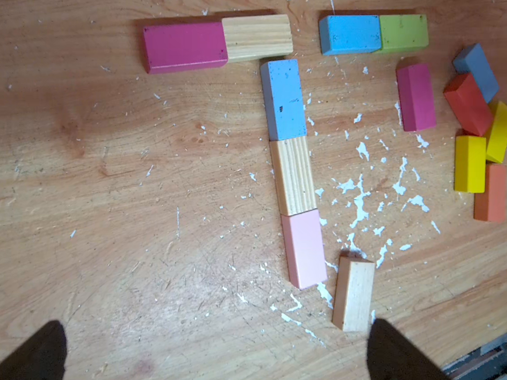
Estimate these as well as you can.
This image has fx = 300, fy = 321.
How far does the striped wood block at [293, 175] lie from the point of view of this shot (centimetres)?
About 25.1 centimetres.

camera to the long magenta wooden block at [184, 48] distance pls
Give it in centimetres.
About 21.9 centimetres.

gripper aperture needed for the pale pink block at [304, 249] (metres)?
About 0.033 metres.

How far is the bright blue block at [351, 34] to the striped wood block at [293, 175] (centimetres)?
About 13.3 centimetres.

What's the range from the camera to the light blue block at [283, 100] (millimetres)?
About 247 millimetres.

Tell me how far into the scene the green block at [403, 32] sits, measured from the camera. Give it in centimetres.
About 29.0 centimetres.

